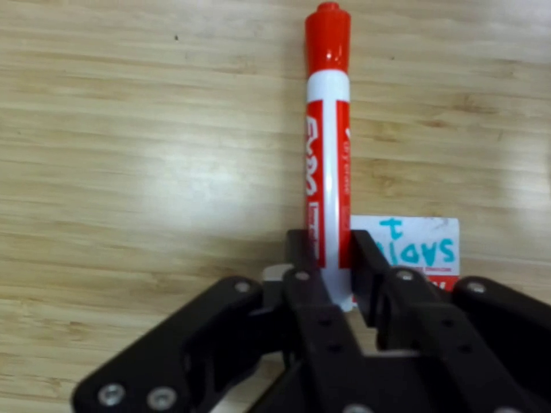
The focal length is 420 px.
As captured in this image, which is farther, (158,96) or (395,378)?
(158,96)

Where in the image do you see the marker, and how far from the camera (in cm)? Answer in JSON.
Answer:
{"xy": [328, 155], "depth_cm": 16.0}

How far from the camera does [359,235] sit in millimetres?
162

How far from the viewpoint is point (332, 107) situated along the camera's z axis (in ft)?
0.527

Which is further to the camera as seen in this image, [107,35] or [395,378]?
[107,35]

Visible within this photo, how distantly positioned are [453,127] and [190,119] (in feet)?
0.356

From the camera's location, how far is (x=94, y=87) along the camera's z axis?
173 mm

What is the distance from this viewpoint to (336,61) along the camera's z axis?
16.2cm

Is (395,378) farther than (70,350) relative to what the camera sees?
No

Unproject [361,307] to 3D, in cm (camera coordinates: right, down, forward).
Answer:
(3.1, 3.7, 15.4)

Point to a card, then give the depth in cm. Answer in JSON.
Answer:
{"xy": [425, 238], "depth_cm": 17.5}

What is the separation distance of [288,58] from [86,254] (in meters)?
0.117

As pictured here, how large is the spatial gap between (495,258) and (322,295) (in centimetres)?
9.8

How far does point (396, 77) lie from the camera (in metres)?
0.177

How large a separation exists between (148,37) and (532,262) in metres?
0.184

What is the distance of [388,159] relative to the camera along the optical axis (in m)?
0.176

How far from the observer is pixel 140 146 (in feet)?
0.566

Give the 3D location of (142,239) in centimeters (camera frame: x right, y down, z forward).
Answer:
(-5.5, 1.4, 17.2)

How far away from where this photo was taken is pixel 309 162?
0.164m
